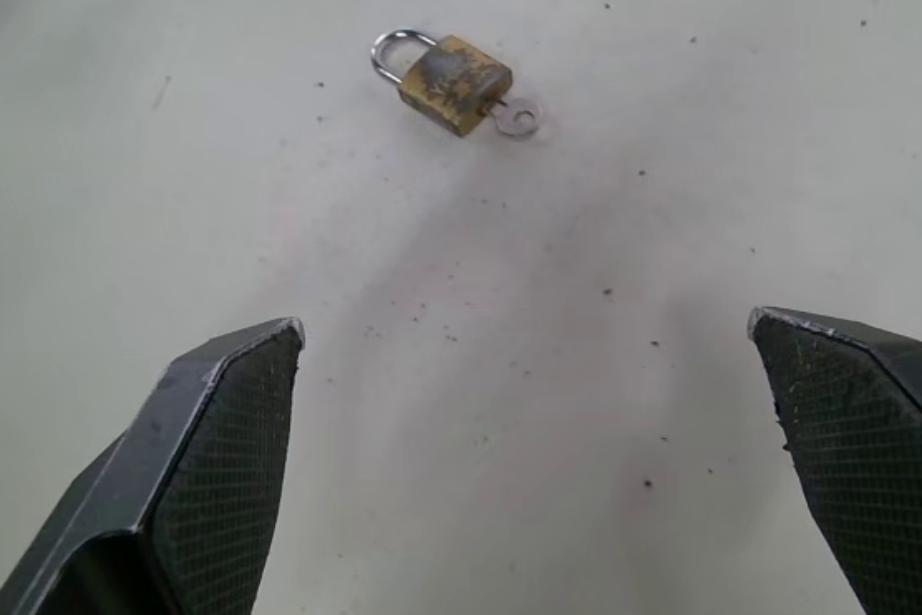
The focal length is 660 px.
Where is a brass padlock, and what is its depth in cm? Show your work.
Position in the image: (456, 83)
Endpoints: (435, 120), (476, 50)
Span in pixels = sqrt((476 - 435)^2 + (120 - 50)^2) = 81 px
Physical span ≈ 1.9 cm
Depth = focal length * physical span / span in pixels = 660 * 1.9 / 81 = 15.5 cm
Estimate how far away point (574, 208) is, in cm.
13.8
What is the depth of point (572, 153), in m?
0.143
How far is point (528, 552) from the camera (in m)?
0.111
